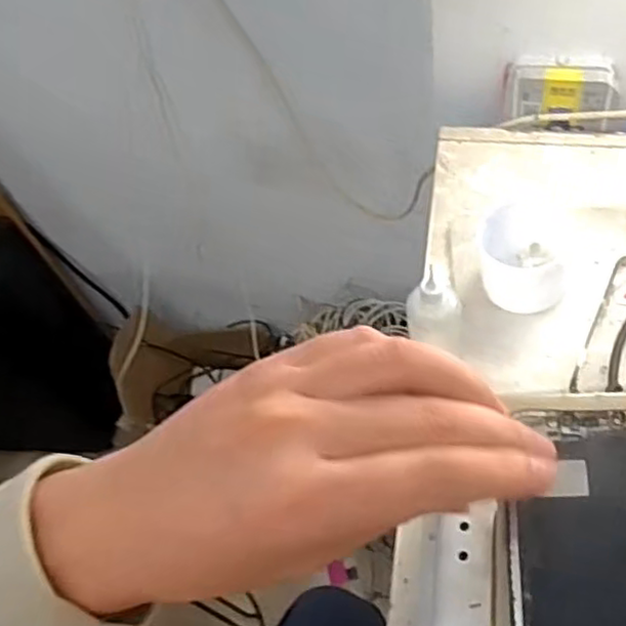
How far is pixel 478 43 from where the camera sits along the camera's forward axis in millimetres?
594

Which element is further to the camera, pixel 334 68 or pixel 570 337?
pixel 334 68

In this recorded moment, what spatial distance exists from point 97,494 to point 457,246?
13.88 inches

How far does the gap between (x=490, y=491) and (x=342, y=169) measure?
0.732 meters

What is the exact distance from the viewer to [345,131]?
0.878 meters

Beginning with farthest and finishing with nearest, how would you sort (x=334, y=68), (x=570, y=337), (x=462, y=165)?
(x=334, y=68) → (x=462, y=165) → (x=570, y=337)

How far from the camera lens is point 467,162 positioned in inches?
23.15

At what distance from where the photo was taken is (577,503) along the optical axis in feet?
0.800

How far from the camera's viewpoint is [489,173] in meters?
0.570

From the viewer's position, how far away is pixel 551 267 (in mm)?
445

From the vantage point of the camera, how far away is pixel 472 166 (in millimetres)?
584

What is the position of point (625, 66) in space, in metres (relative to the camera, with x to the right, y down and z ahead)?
(0.264, -0.205, 0.557)

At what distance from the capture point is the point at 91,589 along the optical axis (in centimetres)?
23.3

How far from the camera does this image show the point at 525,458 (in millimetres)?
215

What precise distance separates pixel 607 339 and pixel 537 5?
0.927 ft

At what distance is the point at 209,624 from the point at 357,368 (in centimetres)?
102.3

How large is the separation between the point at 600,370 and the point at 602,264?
0.327ft

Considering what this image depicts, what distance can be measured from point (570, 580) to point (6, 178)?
3.516ft

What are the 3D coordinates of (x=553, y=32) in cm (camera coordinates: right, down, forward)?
(20.3, -22.7, 56.5)

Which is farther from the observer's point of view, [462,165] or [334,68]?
[334,68]

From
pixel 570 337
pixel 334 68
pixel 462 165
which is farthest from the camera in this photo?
pixel 334 68

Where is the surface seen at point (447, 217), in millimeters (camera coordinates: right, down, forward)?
(112, -74, 548)
